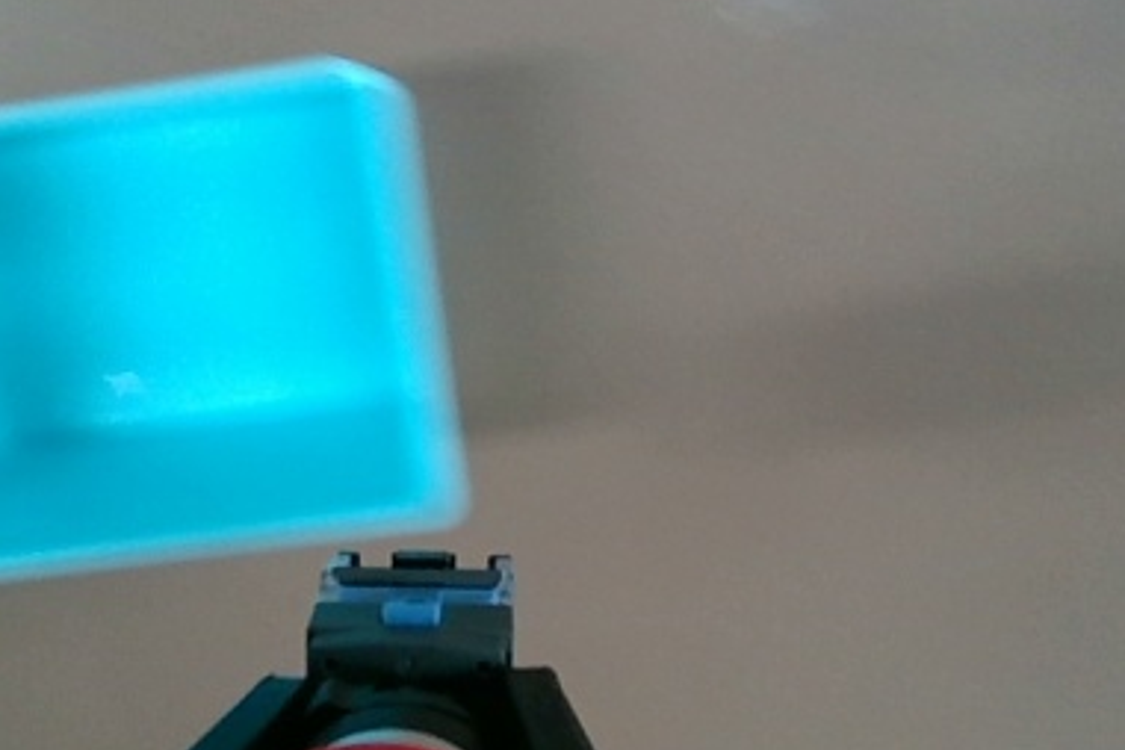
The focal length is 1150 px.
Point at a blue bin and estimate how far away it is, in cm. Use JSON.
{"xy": [104, 329], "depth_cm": 33.3}
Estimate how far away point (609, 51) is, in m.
0.32
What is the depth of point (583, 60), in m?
0.32
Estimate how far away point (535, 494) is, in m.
0.35
